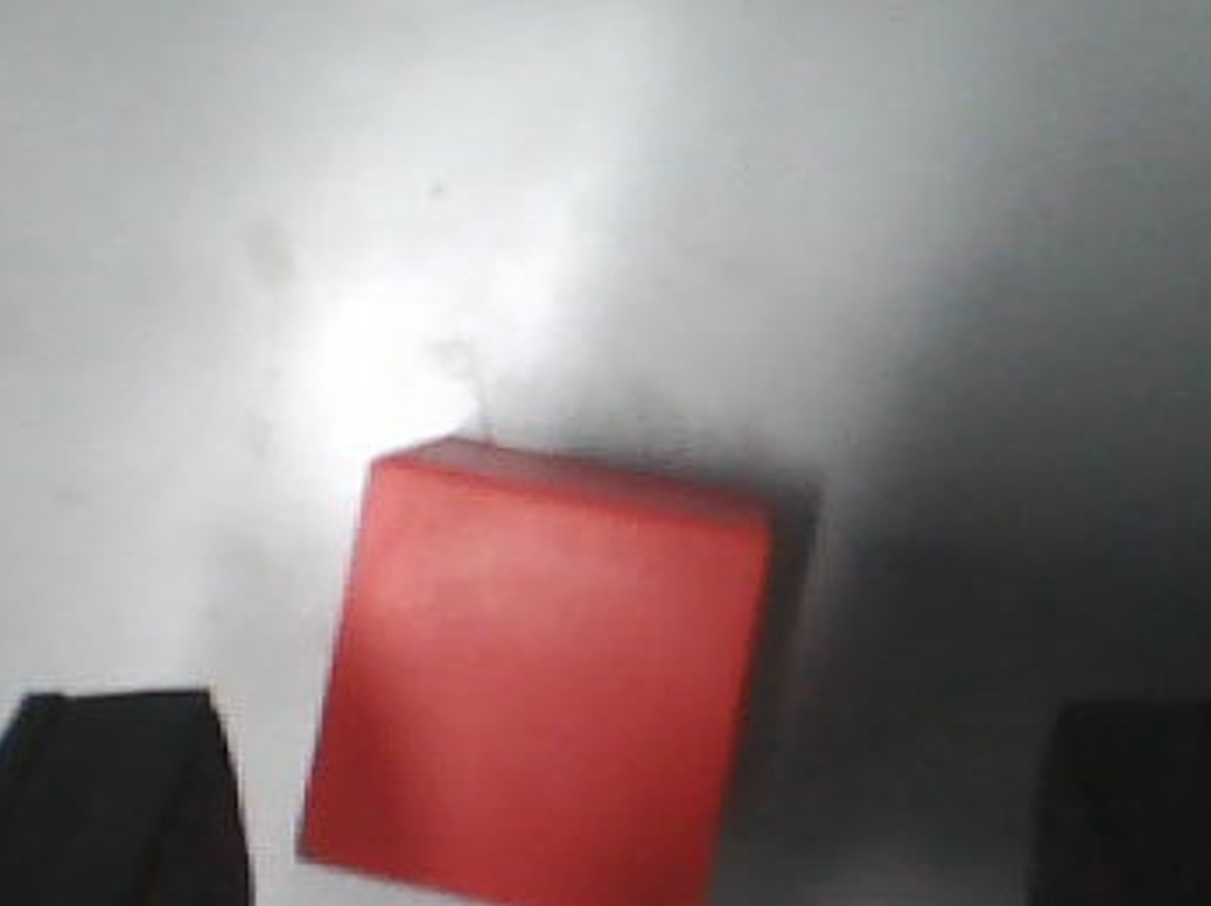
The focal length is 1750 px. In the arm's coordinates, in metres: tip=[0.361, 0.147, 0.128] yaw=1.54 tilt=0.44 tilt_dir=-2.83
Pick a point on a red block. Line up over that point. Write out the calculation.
Red block: pixel (551, 617)
Going straight down, the gripper lands at: (658, 735)
Offset right in the picture: about -0.010 m
Offset up in the picture: about 0.010 m
Picture right, in the arm's axes = (cos(yaw), sin(yaw)) = (cos(1.54), sin(1.54)) = (0.031, 1.000)
Picture up, in the arm's axes = (-sin(yaw), cos(yaw)) = (-1.000, 0.031)
Move = offset right * picture right + offset up * picture up = -0.010 * (0.031, 1.000) + 0.010 * (-1.000, 0.031) = (-0.010, -0.010) m
New position = tip + move = (0.361, 0.147) + (-0.010, -0.010) = (0.351, 0.137) m
Distance to move = sqrt((-0.010)^2 + (-0.010)^2) = 0.014 m
Lined up already (within 0.02 m)? 0.014 < 0.02, so yes
